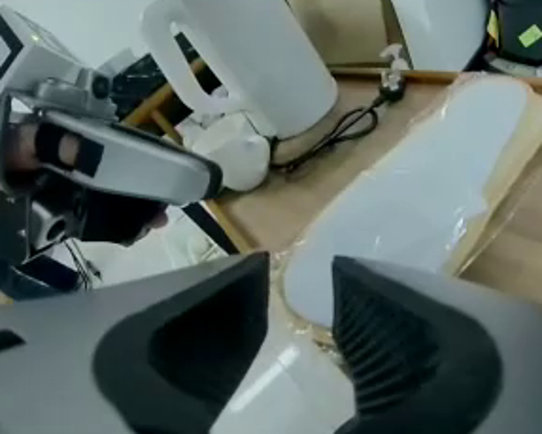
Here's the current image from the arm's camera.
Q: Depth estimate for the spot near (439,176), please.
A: 18.4 cm
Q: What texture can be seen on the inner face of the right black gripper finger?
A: It has a row of ridges or grooves.
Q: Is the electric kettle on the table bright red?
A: No, the kettle is white.
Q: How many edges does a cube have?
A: A cube has twelve edges.
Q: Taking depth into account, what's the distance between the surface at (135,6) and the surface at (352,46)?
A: 247.1 cm
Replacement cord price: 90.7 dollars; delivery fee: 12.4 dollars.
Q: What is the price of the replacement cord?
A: 90.7 dollars
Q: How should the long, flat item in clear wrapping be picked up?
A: Grip it gently by its narrow edges so the thin plastic wrapping doesn't slip or tear.
